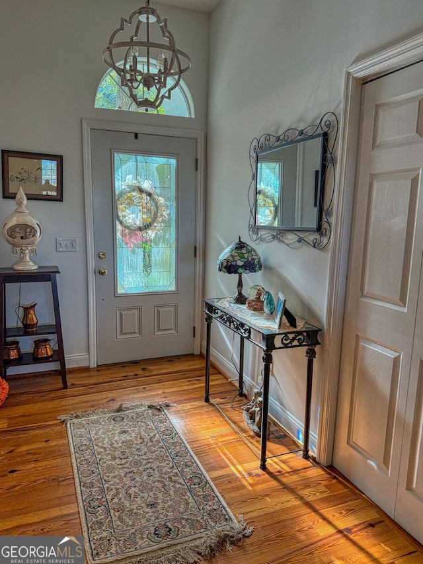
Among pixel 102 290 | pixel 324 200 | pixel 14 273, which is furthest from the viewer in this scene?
pixel 102 290

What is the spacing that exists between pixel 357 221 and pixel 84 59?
8.50ft

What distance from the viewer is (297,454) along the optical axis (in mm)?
2350

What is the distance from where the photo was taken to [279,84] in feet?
8.29

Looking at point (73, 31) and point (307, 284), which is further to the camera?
point (73, 31)

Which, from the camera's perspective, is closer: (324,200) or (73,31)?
(324,200)

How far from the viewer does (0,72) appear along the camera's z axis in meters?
2.99

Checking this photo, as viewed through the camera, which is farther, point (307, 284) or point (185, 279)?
point (185, 279)

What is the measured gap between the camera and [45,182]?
3221mm

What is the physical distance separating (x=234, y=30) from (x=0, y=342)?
295 cm

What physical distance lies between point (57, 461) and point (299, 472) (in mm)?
1349

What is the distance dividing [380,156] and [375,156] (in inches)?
1.3

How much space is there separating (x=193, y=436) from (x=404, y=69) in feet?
7.40

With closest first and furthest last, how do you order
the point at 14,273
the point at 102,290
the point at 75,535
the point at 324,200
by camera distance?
1. the point at 75,535
2. the point at 324,200
3. the point at 14,273
4. the point at 102,290

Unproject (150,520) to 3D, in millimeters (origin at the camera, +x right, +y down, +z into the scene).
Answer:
(-279, 1085, 1820)

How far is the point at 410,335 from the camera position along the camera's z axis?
1731mm

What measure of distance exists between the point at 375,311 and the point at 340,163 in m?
0.76

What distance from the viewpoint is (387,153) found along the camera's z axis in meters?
1.81

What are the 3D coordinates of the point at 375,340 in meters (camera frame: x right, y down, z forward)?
(0.79, 0.28, 1.92)

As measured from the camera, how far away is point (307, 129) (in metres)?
2.29

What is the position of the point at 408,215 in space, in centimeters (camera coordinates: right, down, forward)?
(85, -28, 172)

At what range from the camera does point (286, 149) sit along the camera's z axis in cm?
245

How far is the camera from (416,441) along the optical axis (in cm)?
173
